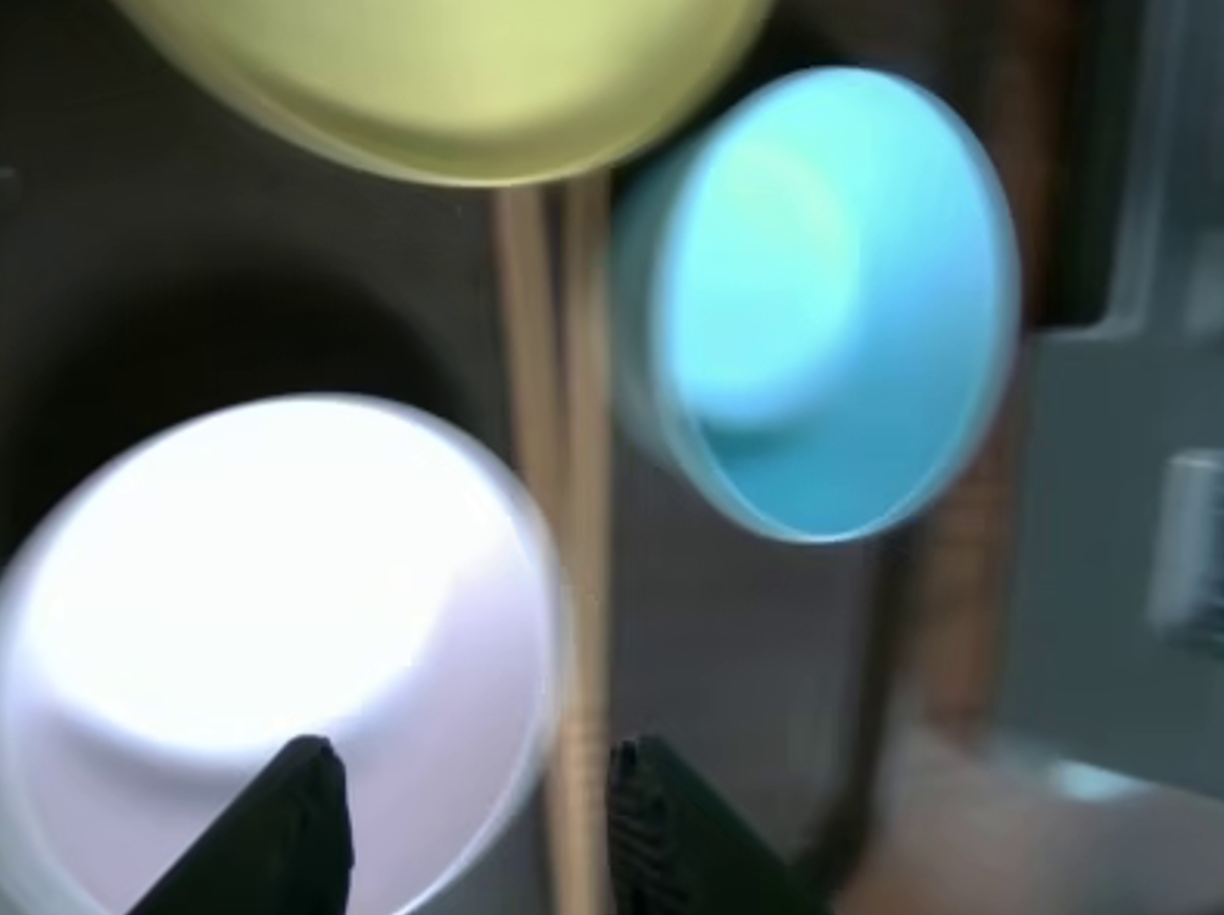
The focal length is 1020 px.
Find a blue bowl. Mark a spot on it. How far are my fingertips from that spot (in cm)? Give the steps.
Where the fingertips would meet: at (457, 789), depth: about 9.5 cm
Blue bowl: at (817, 284), depth: about 30.5 cm
Ahead = object depth - fingertip depth = 30.5 - 9.5 = 21.0 cm
Right of the fingertips: about 10.6 cm
Down from the fingertips: about -7.8 cm
Total distance = sqrt(ahead^2 + right^2 + down^2) = sqrt(21.0^2 + 10.6^2 + (-7.8)^2) = 24.8 cm
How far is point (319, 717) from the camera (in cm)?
25.7
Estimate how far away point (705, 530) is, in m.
0.308
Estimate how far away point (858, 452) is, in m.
0.290
